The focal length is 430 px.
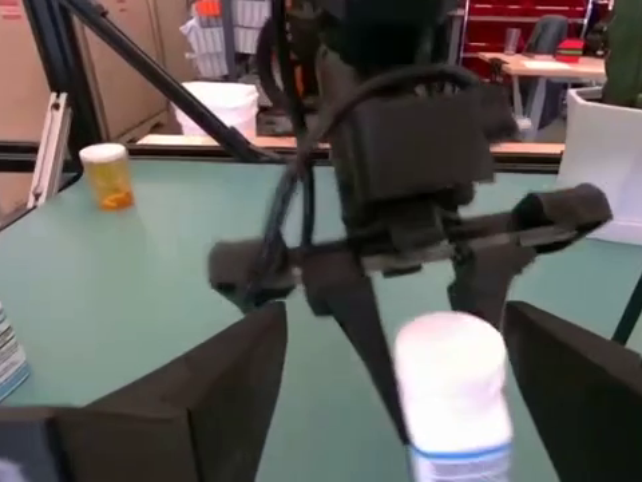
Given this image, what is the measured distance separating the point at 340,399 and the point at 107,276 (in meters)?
0.240

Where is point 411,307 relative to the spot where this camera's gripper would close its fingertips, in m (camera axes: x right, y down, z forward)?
(0.055, 0.035, 0.238)

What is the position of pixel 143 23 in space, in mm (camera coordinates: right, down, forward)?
(-1264, -1558, 3185)

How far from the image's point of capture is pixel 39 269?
0.398 metres

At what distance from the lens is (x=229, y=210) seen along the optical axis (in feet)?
1.616

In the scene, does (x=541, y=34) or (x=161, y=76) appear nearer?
(x=161, y=76)

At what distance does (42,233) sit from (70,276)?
10.0cm

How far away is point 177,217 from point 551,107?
109.00 inches

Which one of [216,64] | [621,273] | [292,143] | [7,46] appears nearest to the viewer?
[621,273]

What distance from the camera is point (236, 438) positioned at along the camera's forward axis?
0.075 metres

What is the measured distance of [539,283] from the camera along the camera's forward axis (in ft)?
1.220

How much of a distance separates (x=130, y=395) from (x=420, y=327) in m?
0.118

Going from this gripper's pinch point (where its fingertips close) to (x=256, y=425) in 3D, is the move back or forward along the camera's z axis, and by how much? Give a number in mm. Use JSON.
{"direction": "back", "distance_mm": 24}

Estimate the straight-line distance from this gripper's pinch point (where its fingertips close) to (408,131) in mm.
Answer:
67

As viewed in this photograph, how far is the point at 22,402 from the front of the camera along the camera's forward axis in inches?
10.76

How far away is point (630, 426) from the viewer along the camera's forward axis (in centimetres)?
6.1

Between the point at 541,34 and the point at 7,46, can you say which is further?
the point at 541,34

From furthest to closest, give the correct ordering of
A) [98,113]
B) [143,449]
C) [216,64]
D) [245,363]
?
[216,64]
[98,113]
[245,363]
[143,449]

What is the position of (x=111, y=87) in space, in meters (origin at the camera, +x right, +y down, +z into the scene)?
(-1.356, -0.996, 2.907)

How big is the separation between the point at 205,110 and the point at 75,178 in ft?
0.632

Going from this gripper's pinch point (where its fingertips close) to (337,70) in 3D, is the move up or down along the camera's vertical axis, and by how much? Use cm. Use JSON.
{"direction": "up", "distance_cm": 9.9}

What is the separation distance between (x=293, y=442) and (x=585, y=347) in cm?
20.6

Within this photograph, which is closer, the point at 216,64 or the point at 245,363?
the point at 245,363

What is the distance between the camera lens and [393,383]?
0.181 meters

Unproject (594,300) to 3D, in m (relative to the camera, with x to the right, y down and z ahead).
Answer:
(0.232, 0.050, 0.348)

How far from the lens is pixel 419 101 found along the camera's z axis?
14.3cm

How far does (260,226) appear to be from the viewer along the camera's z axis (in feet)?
1.513
